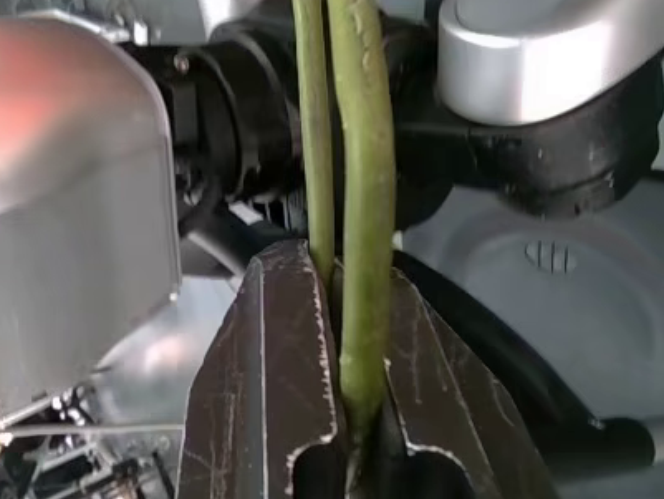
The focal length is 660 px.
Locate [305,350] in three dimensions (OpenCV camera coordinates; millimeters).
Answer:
(-3, 10, 69)

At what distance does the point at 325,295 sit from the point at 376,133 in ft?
0.07

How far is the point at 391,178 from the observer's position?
0.06 m

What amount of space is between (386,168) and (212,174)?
0.19m

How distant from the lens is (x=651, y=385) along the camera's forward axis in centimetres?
57.6

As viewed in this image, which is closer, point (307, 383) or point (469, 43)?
point (307, 383)

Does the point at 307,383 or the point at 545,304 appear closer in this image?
the point at 307,383

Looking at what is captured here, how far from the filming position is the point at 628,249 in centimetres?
56.4

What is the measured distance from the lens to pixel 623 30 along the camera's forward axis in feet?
0.82

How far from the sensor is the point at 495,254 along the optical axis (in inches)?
26.17

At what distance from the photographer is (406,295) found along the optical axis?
78mm

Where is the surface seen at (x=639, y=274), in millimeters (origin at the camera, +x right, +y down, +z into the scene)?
(253, 20, 562)

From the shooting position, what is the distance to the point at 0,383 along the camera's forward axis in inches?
6.30

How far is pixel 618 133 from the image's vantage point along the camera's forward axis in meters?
0.28

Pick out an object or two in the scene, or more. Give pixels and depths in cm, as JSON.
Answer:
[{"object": "plant stem", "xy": [351, 161], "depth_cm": 6.3}]

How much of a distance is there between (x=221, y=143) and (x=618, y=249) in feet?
1.42

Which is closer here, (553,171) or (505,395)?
(505,395)

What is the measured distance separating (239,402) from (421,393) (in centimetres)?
1.8
